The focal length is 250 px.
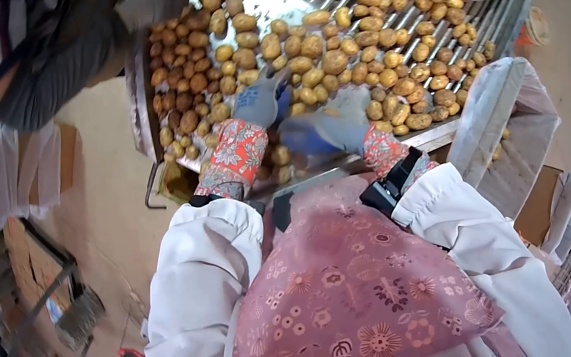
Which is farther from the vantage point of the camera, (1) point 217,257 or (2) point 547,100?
(2) point 547,100

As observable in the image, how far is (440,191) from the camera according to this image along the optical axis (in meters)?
0.28

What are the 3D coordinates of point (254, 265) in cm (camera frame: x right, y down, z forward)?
(-4.6, 12.0, 33.1)

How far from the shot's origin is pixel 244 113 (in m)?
0.39

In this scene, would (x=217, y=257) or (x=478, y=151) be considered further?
(x=478, y=151)

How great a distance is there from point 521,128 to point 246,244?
3.045 feet

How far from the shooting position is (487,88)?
0.45m

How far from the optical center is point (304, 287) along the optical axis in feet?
0.67

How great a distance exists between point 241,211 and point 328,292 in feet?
0.58

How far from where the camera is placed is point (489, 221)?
0.22 metres

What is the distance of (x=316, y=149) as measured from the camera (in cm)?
39.5

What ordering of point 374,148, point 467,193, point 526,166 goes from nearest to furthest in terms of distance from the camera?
point 467,193
point 374,148
point 526,166

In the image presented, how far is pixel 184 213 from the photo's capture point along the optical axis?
12.02 inches

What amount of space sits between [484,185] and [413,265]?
2.577 ft

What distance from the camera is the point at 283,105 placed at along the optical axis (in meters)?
0.43

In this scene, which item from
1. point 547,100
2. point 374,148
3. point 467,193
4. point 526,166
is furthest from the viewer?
point 526,166

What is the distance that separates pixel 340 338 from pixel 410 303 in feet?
0.20

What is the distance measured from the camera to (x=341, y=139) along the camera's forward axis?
37.3 cm

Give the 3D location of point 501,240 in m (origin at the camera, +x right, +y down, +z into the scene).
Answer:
(0.227, 0.070, 0.187)

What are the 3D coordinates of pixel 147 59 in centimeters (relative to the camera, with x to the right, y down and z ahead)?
(-30.3, -24.1, 42.4)

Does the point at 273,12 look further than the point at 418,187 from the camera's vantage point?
Yes

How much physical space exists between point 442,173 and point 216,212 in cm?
31.1

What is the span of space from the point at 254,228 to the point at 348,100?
35.8 cm
